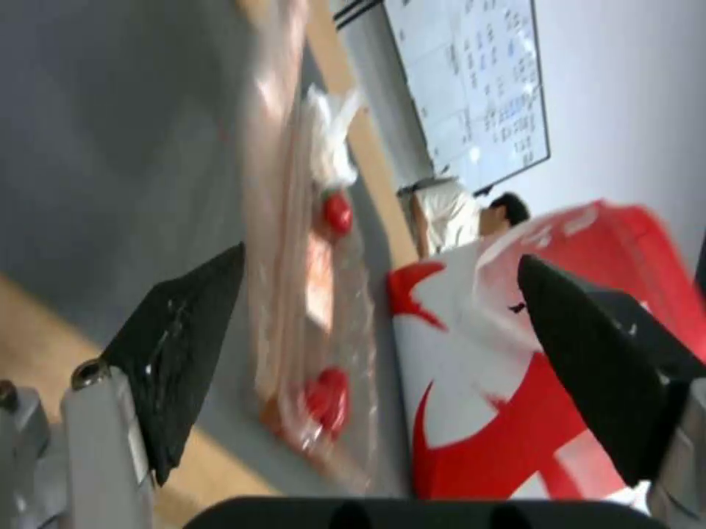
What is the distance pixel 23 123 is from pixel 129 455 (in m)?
0.099

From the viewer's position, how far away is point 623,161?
2976 millimetres

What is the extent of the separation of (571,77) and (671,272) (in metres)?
2.954

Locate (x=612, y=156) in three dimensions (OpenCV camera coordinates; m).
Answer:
(2.187, -0.686, 2.959)

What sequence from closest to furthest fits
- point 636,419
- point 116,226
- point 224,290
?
point 636,419
point 224,290
point 116,226

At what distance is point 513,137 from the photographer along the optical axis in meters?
3.092

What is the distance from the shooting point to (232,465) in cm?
16.1

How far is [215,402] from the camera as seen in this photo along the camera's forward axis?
0.158 metres

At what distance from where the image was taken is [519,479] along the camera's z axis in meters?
0.318

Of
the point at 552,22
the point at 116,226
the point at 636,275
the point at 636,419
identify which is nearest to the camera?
the point at 636,419

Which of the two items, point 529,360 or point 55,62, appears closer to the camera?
point 55,62

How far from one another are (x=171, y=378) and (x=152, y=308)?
15mm

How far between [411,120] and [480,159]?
0.683 meters

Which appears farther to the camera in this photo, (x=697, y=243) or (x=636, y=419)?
(x=697, y=243)

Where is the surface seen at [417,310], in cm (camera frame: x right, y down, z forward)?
(8.3, 4.3, 45.5)

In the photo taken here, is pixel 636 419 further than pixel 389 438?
No

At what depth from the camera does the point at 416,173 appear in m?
3.421

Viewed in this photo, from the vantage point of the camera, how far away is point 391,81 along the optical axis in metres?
2.977

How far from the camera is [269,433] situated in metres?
0.189

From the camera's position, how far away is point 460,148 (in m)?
3.163

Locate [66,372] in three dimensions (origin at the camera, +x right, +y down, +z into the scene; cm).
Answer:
(-8.6, 2.4, 10.6)

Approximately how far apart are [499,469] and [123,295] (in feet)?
1.056

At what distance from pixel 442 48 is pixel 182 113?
2.871 m
